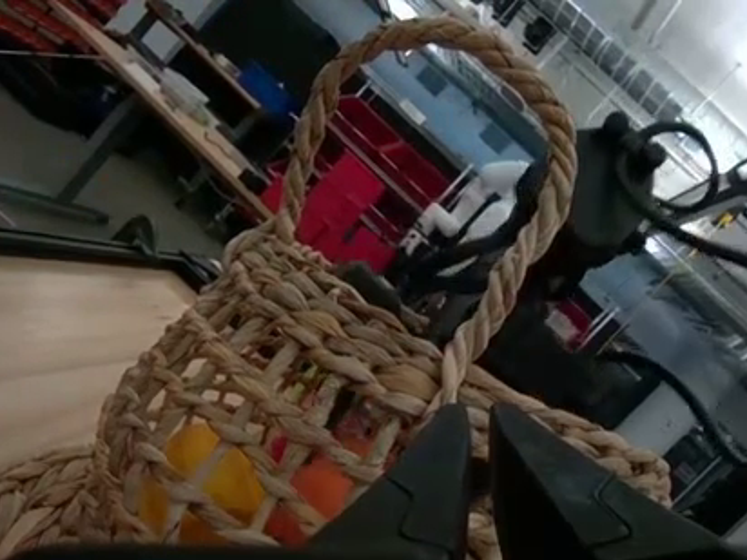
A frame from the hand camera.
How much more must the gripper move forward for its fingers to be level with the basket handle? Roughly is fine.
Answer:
6 inches.
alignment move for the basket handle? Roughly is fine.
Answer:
Left by 1 inch, up by 3 inches.
